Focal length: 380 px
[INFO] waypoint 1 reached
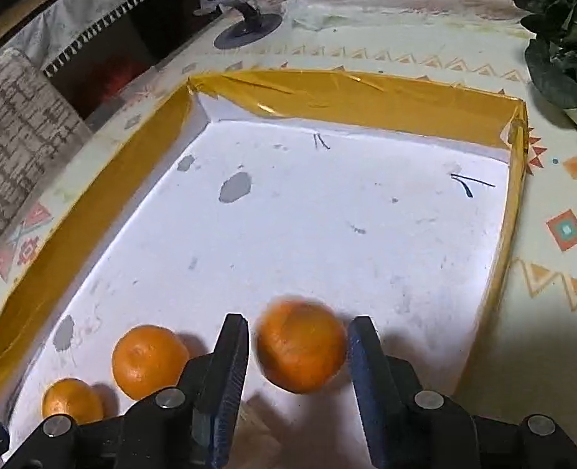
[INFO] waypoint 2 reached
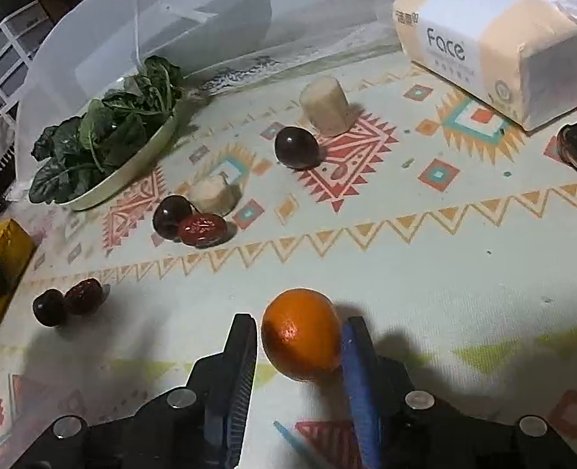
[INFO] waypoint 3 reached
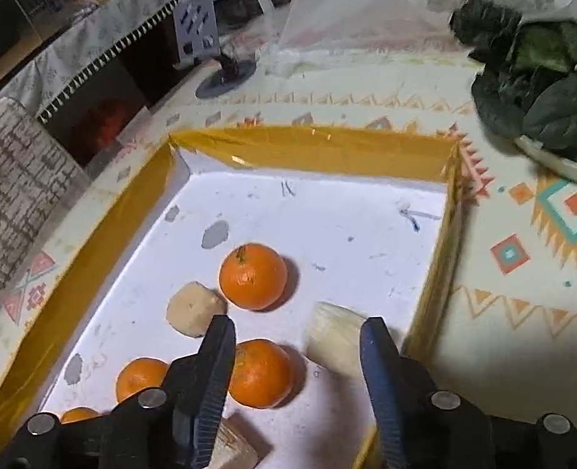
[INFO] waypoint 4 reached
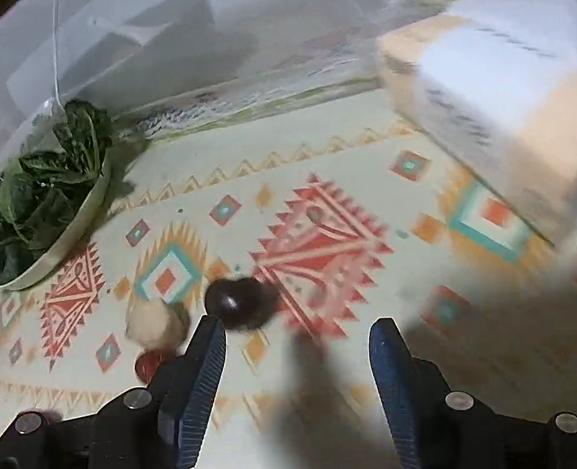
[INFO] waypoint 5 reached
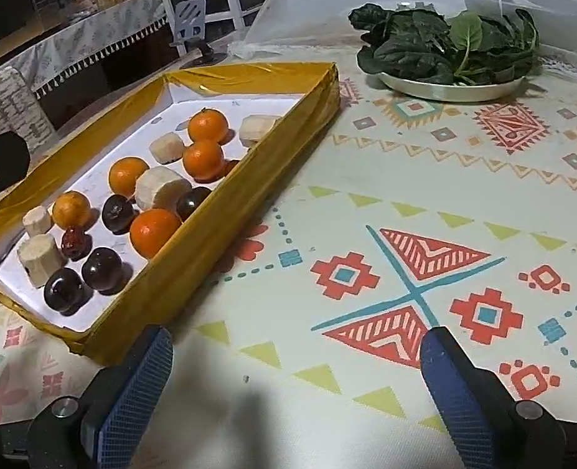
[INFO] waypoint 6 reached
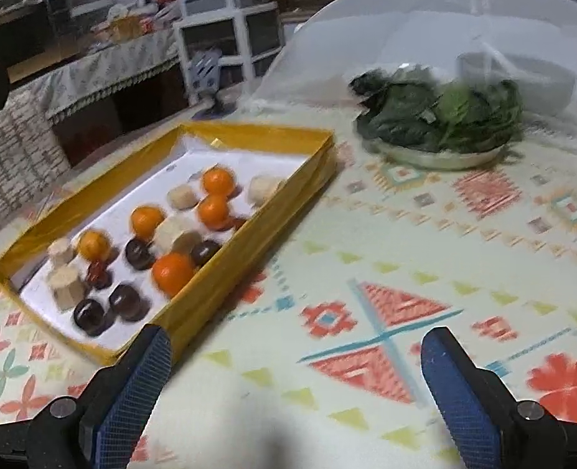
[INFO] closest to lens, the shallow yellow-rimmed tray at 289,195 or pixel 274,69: The shallow yellow-rimmed tray at 289,195.
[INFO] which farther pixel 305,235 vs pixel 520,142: Pixel 520,142.
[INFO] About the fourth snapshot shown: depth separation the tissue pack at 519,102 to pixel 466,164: 5.4 cm.
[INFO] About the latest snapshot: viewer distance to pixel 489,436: 6.6 cm.
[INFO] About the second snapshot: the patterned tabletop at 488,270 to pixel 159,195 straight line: 25.0 cm.
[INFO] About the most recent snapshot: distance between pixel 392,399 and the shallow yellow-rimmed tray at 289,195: 18.7 cm.
